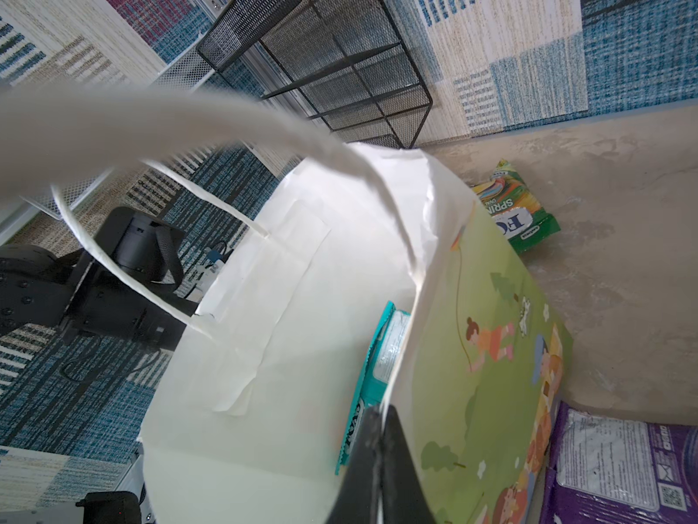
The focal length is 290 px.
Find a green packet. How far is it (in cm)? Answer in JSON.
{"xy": [525, 222], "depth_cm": 36.8}
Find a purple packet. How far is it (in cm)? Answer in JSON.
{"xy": [629, 472], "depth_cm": 21.0}
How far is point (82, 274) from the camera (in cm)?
27.1
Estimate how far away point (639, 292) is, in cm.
28.9
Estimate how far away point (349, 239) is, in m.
0.252
